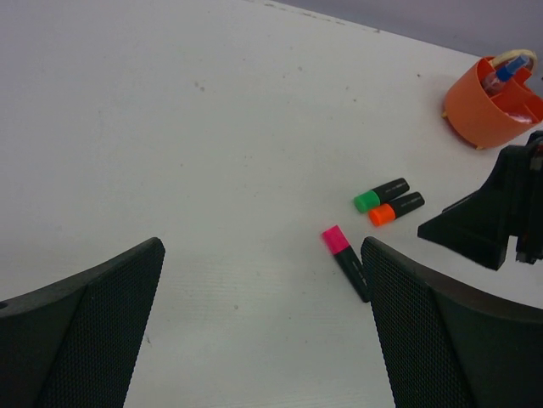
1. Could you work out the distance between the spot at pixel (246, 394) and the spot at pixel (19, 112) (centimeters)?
41.4 cm
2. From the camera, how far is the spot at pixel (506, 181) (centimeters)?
24.6 cm
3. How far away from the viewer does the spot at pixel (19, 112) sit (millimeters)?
387 mm
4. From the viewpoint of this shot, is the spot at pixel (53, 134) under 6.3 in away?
No
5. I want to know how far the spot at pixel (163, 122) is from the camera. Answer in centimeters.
44.0 cm
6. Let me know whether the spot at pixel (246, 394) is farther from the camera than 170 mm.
Yes
